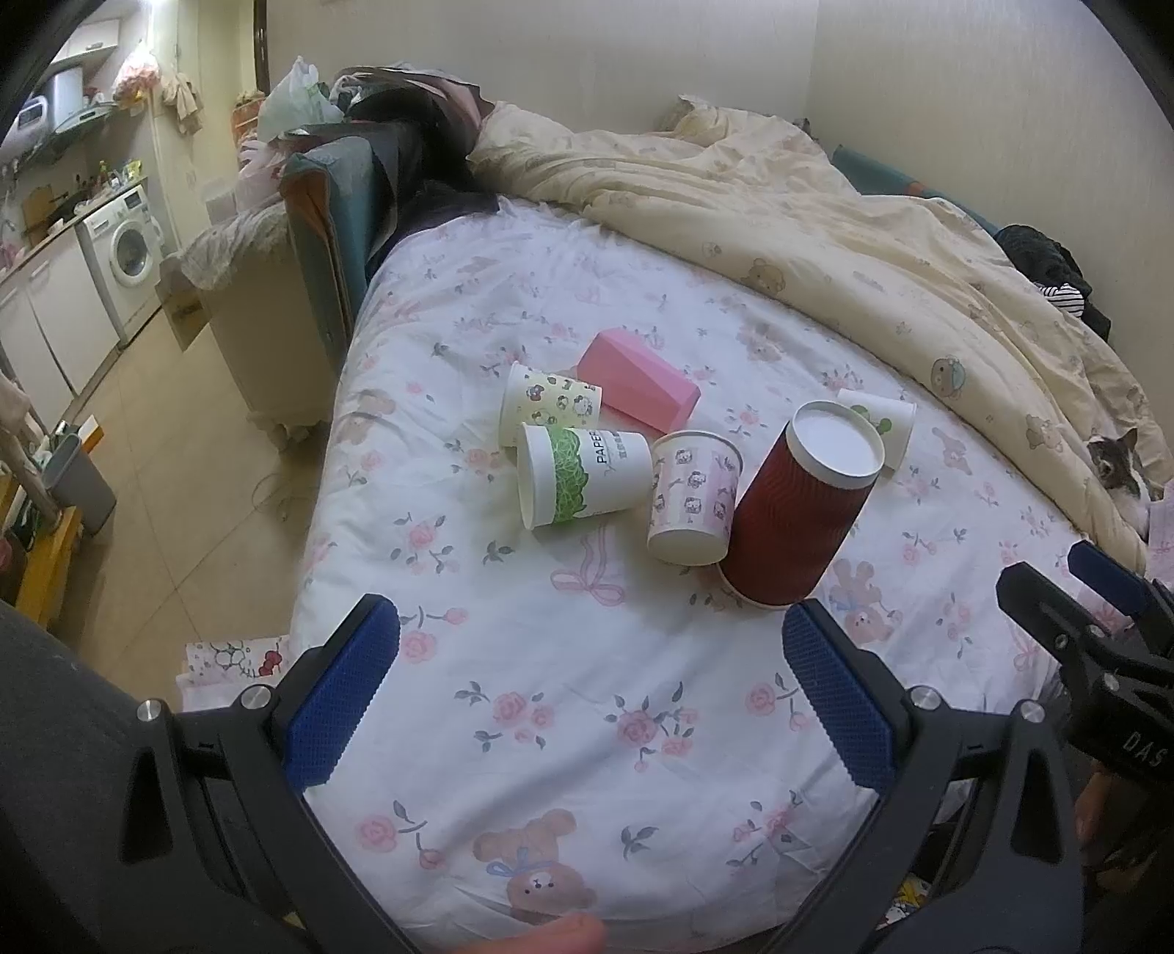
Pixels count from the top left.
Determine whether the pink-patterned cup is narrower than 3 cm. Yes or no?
No

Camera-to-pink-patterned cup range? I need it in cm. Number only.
27.3

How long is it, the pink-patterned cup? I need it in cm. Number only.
9.0

